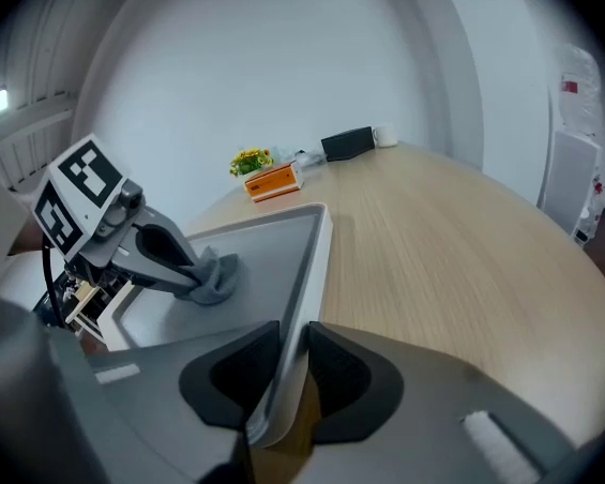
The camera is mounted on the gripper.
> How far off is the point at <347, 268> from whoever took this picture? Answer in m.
0.163 m
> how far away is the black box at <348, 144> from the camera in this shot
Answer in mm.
574 mm
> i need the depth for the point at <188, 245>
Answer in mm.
185 mm
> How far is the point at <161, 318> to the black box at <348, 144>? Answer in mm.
737 mm
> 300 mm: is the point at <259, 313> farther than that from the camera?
no
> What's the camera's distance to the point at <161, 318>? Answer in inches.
6.0 in
